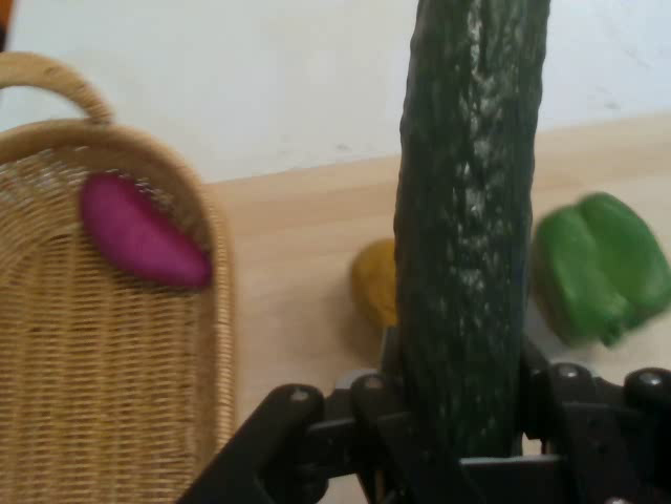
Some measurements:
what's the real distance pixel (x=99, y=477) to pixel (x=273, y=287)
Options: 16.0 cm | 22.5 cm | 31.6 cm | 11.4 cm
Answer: 16.0 cm
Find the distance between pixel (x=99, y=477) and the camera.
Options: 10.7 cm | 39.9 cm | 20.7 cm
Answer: 39.9 cm
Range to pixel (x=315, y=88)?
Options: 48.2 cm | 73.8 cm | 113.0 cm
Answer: 48.2 cm
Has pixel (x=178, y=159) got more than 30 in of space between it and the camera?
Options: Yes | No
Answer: No
